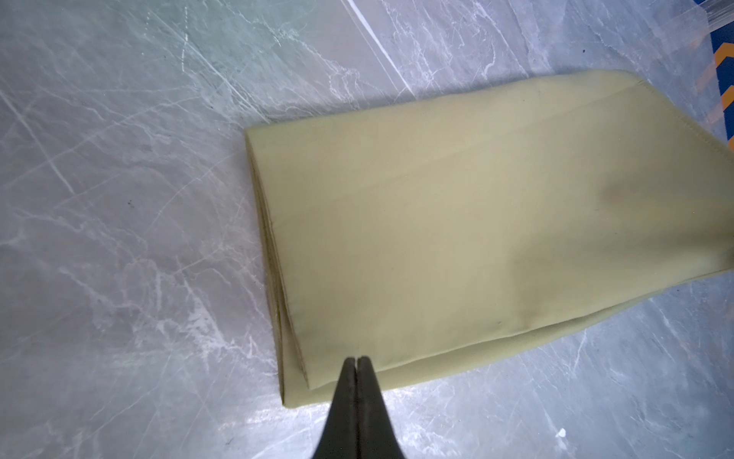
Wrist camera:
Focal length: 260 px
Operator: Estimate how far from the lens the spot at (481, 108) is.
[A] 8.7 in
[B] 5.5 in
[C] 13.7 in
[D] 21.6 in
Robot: A
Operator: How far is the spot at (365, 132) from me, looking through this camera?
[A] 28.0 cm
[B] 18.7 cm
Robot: B
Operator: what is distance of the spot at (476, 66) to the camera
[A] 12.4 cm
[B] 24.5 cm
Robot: B
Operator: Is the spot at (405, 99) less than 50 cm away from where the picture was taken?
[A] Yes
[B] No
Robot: A
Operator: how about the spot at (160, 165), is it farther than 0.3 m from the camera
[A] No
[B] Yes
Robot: A
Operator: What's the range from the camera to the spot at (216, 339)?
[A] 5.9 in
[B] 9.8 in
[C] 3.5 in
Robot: A
